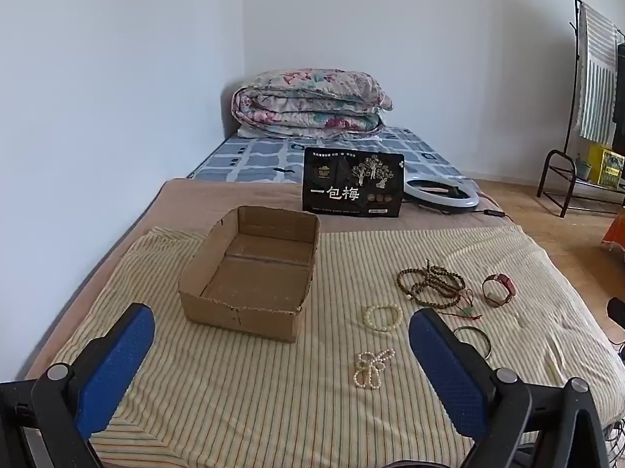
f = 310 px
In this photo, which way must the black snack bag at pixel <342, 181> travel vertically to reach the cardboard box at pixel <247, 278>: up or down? Down.
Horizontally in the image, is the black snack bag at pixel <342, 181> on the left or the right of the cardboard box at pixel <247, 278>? Right.
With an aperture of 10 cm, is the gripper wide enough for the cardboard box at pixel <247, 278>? No.
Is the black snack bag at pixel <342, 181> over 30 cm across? No.
